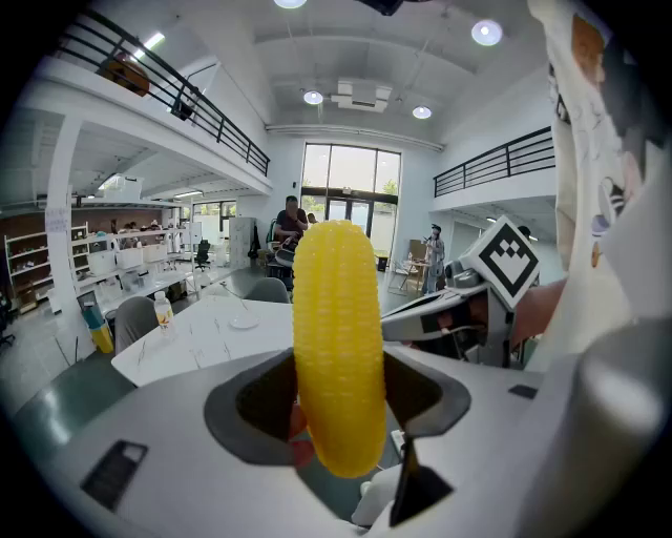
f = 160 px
Q: What distance separates the point at (362,169) from the camera?
A: approximately 5.00 m
Q: the depth at the point at (406,149)?
A: approximately 4.60 m
Q: Could you estimate how far the point at (209,228) is from the camera?
A: approximately 5.07 m
Q: Is it the case that the point at (286,257) lies farther from the camera than the point at (335,184)? (Y/N)
A: N
